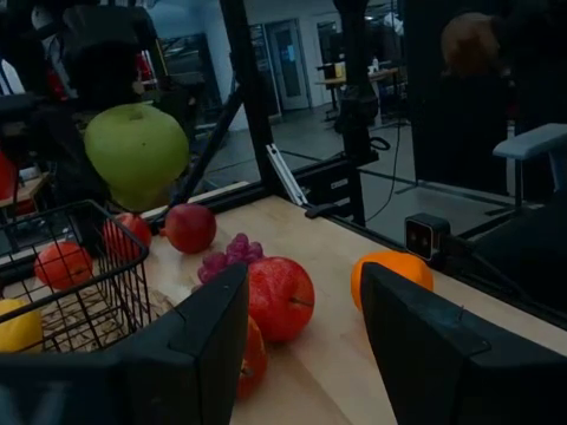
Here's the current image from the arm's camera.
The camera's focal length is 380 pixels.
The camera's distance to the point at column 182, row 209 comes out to 60.8 centimetres.
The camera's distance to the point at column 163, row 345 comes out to 6.1 centimetres.
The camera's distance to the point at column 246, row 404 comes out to 32.0 centimetres.
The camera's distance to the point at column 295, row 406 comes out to 31.7 centimetres.
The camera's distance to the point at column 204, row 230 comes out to 61.1 centimetres.
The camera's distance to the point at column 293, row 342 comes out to 38.1 centimetres.
